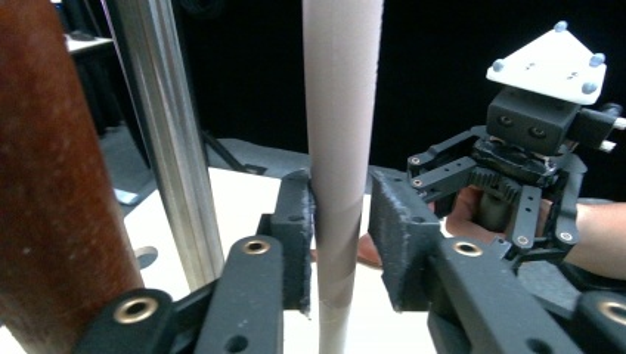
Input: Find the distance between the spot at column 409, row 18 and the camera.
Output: Its depth is about 115.1 centimetres.
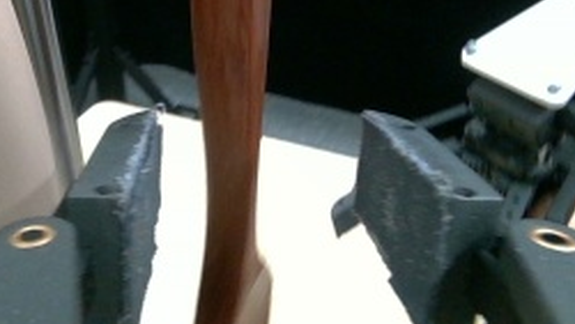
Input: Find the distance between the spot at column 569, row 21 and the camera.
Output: Its depth is about 28.7 centimetres.
